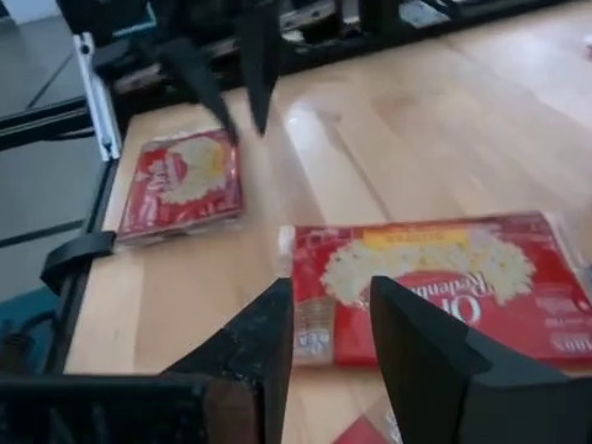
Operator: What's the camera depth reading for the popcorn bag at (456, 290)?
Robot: 8.4 inches
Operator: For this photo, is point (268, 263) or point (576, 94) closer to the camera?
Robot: point (268, 263)
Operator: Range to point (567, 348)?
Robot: 7.2 inches
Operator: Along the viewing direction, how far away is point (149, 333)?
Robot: 9.6 inches
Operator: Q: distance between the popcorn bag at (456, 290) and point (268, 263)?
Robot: 4.7 inches
